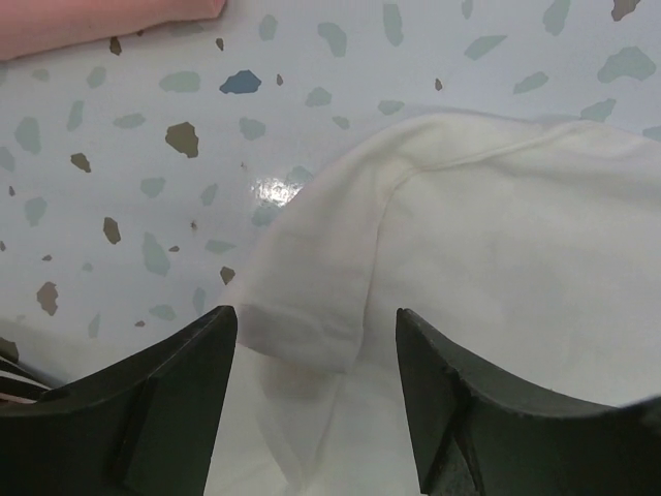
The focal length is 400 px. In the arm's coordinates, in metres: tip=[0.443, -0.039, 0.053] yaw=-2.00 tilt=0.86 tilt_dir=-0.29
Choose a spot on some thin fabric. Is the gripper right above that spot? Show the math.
Thin fabric: pixel (512, 231)
Going straight down, the gripper lands at: (324, 309)
Error right in the image ≈ 0.080 m
Error up in the image ≈ 0.033 m
Image right, in the arm's axes = (cos(yaw), sin(yaw)) = (cos(-2.00), sin(-2.00)) = (-0.416, -0.909)
Image up, in the arm's axes = (-sin(yaw), cos(yaw)) = (0.909, -0.416)
Move = error right × image right + error up × image up = 0.080 × (-0.416, -0.909) + 0.033 × (0.909, -0.416) = (-0.003, -0.086) m
New position = tip + move = (0.443, -0.039) + (-0.003, -0.086) = (0.440, -0.125) m
Distance to move = √((-0.003)² + (-0.086)²) = 0.086 m
Lined up (within 0.02 m)? 0.086 ≥ 0.02, so no
